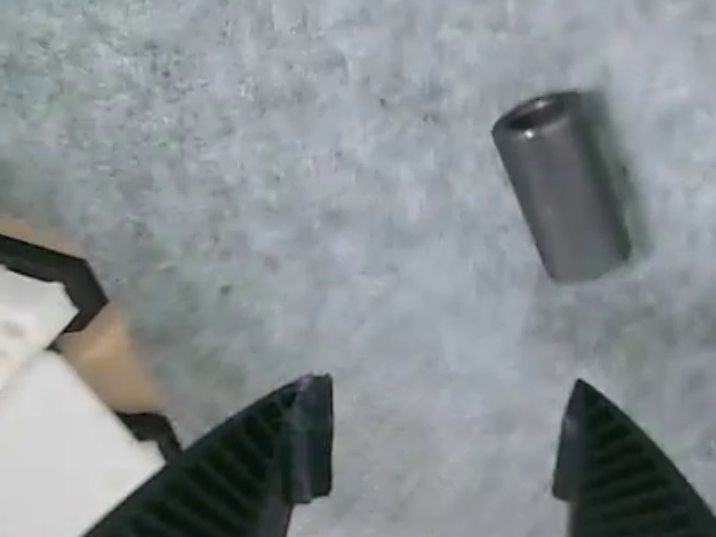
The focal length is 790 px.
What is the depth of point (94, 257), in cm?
20.2
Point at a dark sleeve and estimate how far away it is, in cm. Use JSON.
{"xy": [567, 185], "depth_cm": 15.3}
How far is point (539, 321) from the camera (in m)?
0.187
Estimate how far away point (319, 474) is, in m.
0.122
